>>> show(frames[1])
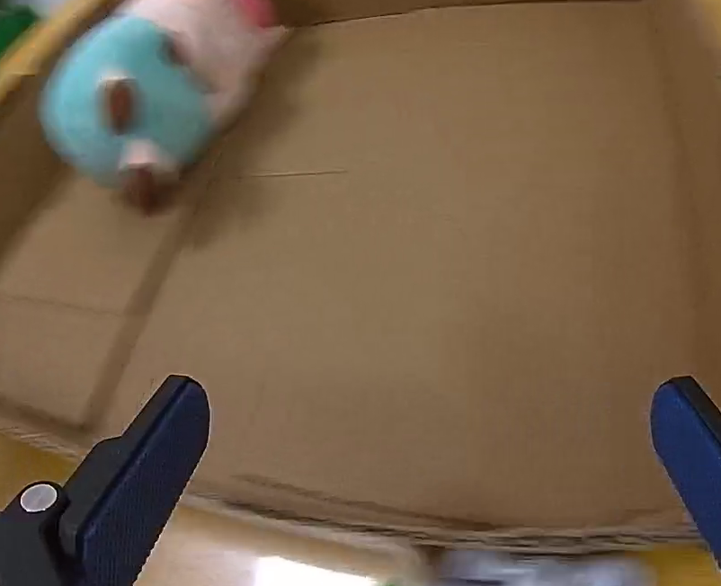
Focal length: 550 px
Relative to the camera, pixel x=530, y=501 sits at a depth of 16.9 centimeters.
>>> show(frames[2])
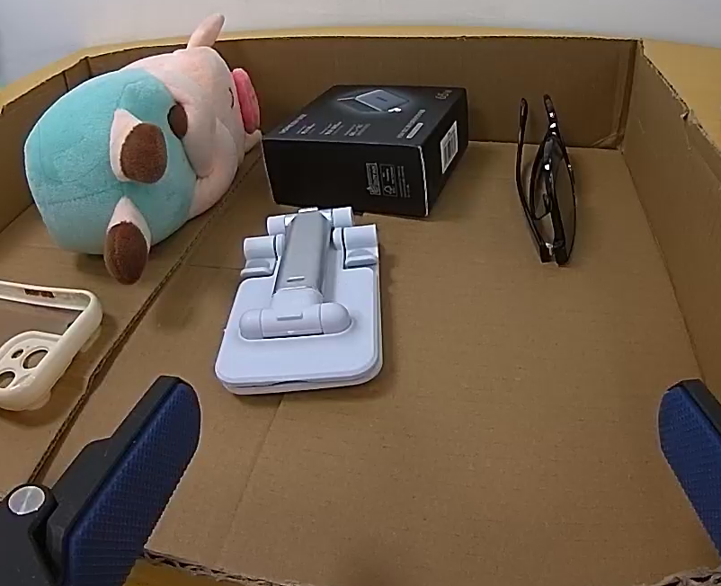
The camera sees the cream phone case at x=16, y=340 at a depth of 24.0 centimeters.
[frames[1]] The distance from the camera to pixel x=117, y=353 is 26.1 centimeters.
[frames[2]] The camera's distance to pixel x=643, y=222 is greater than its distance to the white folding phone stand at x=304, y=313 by 7.6 centimeters.
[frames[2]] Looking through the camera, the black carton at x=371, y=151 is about 29.3 centimeters away.
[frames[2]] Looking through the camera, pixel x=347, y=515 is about 17.2 centimeters away.
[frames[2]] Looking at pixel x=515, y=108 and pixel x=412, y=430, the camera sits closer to pixel x=412, y=430.
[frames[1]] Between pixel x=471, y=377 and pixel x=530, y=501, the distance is 5.2 centimeters.
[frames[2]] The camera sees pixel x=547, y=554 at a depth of 15.1 centimeters.
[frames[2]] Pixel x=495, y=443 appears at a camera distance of 18.9 centimeters.
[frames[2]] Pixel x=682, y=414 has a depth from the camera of 9.4 centimeters.
